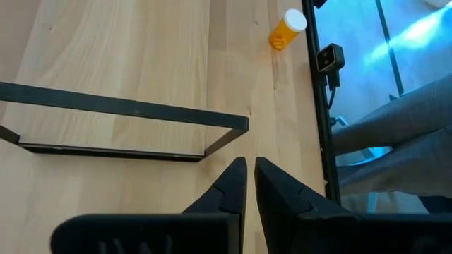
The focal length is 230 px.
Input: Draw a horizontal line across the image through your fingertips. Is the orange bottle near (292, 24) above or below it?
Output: above
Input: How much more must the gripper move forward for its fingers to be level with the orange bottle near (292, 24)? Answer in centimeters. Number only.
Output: 34
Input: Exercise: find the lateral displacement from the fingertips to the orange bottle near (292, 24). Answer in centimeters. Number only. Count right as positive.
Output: +10
